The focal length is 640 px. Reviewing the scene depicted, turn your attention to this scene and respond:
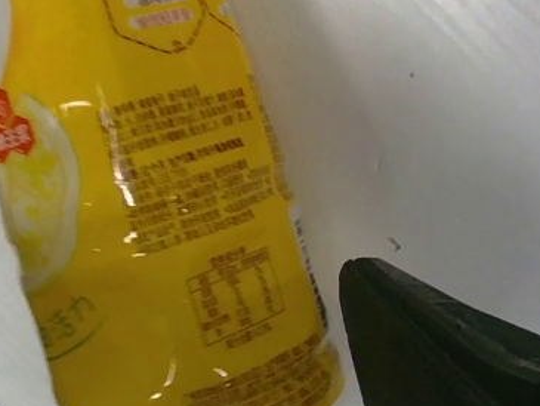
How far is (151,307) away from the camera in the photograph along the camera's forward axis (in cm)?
12.2

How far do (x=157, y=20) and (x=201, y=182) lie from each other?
3.3 cm

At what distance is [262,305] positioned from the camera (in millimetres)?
127

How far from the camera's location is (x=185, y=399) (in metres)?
0.123

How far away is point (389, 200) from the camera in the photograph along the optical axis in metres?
0.182

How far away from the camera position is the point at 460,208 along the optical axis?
18.0 cm

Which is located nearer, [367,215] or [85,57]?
[85,57]

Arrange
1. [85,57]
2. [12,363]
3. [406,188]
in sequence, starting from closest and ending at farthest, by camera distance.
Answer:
[85,57], [406,188], [12,363]

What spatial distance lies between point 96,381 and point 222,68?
2.69 inches

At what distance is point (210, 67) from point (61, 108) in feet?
0.102

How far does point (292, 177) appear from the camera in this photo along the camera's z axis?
7.25 inches

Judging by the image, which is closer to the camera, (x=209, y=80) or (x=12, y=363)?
(x=209, y=80)

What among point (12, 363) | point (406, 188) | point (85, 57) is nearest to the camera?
point (85, 57)

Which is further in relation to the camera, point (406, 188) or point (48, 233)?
point (406, 188)

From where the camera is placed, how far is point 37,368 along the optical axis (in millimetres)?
213

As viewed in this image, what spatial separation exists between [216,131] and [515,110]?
3.37 inches

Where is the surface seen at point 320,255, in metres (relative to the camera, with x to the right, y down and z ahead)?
(0.014, 0.015, 0.188)

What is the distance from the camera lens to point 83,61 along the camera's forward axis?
0.390ft

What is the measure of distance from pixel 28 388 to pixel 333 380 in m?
0.128

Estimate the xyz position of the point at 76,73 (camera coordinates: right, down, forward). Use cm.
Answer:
(-3.8, -2.5, 11.9)

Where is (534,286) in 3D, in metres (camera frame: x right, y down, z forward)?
(0.069, 0.022, 0.182)

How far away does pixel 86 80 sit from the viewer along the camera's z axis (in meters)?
0.119
